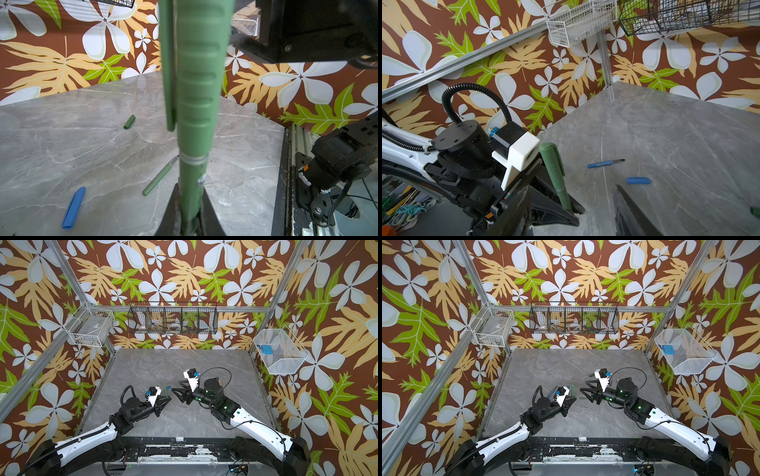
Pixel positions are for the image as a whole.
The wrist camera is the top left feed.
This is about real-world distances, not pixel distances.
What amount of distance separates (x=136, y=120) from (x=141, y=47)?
0.403 meters

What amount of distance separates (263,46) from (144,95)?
20.03 inches

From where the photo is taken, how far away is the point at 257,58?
11.7cm

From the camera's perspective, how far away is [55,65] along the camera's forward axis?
428 mm

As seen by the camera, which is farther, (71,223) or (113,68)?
(113,68)

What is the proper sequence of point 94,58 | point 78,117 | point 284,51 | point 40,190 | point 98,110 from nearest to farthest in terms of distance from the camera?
point 284,51, point 40,190, point 78,117, point 98,110, point 94,58

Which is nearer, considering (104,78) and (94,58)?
(94,58)

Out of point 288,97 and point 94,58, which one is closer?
point 94,58

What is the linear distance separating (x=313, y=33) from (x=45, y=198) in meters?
0.415

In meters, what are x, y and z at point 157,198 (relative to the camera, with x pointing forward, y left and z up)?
(0.266, 0.061, -0.154)

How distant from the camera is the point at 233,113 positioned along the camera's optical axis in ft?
1.895

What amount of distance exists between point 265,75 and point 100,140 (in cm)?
66.4

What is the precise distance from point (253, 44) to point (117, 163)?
33.2cm

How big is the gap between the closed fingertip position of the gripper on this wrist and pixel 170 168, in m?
0.238

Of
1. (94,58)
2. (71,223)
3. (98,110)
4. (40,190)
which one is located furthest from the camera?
(94,58)

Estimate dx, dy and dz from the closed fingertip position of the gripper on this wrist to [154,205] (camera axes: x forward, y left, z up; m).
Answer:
(0.161, 0.065, -0.110)

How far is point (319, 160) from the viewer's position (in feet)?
1.038

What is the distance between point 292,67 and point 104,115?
2.328 feet

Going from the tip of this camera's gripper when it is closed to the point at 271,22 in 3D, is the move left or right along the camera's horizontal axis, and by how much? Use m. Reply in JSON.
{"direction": "right", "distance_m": 0.069}

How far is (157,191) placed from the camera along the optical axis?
27.6 cm

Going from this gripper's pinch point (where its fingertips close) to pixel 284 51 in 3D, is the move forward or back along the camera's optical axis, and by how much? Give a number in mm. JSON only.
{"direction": "forward", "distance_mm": 22}

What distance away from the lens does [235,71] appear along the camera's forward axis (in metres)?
0.659

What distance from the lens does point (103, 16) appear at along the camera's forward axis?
473 mm

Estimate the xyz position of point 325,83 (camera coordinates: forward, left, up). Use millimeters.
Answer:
(487, -507, 116)

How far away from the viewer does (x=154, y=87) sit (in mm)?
622

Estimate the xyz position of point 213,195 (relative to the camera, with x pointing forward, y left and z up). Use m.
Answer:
(0.291, -0.055, -0.163)

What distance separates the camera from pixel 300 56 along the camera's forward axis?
0.107m
